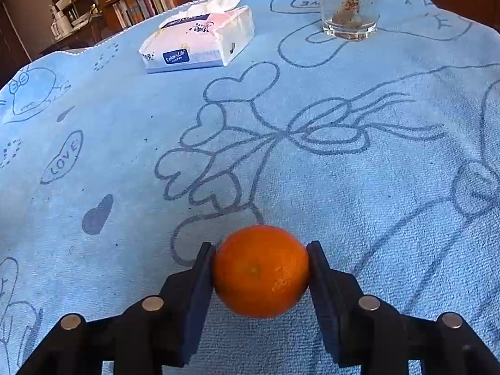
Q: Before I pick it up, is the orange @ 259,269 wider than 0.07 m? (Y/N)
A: N
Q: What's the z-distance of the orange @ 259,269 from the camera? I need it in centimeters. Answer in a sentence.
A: In camera coordinates, the orange @ 259,269 has a depth of 9.5 cm.
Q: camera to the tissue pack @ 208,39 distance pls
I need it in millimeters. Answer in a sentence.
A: The distance from the camera to the tissue pack @ 208,39 is 276 mm.
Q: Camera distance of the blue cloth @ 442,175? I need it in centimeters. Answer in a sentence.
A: The blue cloth @ 442,175 appears at a camera distance of 15.0 cm.
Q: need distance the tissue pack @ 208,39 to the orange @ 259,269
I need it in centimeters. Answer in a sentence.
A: The real-world distance between the tissue pack @ 208,39 and the orange @ 259,269 is approximately 26.0 cm.
